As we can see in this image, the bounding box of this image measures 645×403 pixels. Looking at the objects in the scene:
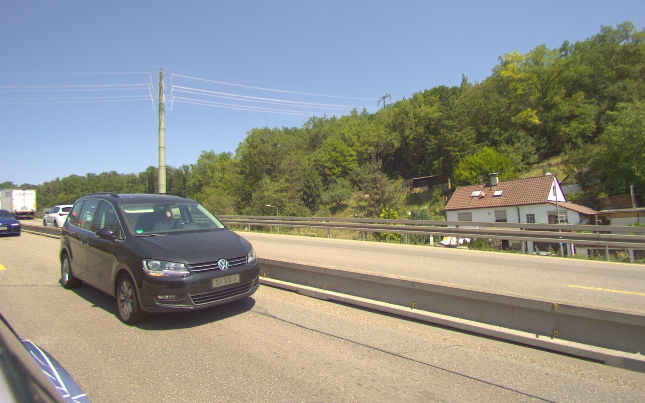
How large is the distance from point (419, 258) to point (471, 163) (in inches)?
1788

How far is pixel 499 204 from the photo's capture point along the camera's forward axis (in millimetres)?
36633

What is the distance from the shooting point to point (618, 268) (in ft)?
25.5

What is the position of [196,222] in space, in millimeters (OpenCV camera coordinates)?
(-2247, 406, 6218)

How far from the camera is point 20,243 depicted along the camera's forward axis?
14.8 metres

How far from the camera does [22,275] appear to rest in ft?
24.8

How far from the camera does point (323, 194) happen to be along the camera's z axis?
7841 cm

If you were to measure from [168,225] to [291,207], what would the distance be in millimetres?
60651

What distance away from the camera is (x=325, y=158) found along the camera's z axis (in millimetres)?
79940

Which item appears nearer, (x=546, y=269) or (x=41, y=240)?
(x=546, y=269)

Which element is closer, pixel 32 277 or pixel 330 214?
pixel 32 277

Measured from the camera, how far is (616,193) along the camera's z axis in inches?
1390

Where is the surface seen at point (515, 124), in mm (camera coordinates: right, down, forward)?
(35966, -13378, 60941)

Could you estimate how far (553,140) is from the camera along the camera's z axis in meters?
59.6

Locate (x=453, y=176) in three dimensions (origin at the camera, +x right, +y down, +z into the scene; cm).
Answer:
(2333, -402, 5763)

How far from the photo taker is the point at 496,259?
360 inches

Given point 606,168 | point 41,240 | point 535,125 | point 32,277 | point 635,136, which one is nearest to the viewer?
point 32,277

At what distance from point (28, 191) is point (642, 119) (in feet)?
235

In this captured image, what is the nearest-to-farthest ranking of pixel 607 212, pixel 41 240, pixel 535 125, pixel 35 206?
1. pixel 41 240
2. pixel 607 212
3. pixel 35 206
4. pixel 535 125

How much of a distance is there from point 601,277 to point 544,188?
1310 inches

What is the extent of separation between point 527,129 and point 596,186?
940 inches

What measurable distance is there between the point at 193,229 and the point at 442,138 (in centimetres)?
5643

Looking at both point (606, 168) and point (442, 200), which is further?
point (442, 200)
